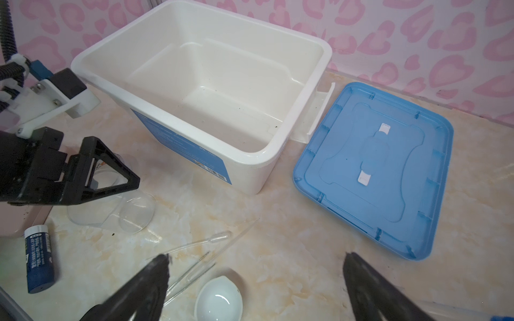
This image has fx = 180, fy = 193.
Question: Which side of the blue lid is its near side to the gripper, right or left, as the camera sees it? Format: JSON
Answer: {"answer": "left"}

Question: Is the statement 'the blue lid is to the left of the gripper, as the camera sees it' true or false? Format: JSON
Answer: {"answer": "false"}

